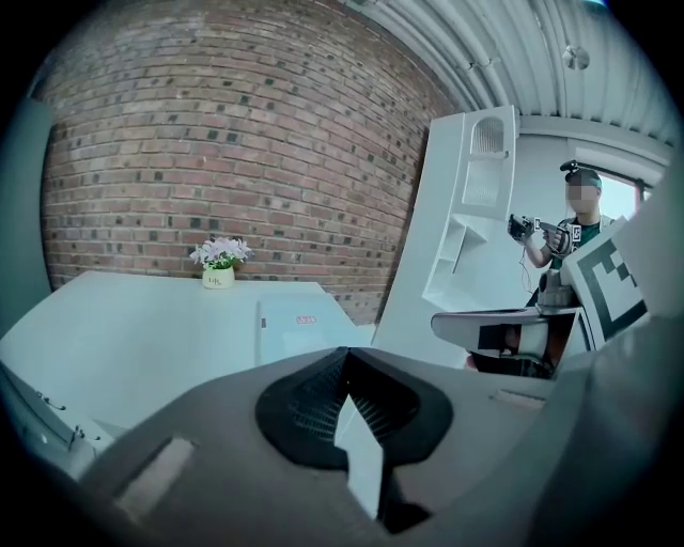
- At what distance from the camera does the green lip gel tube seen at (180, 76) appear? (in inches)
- I can't spot any green lip gel tube.
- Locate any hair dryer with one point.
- I can't spot any hair dryer.
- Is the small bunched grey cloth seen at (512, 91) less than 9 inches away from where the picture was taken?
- I can't find the small bunched grey cloth in this picture.
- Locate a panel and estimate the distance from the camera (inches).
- (299, 326), 14.7 inches
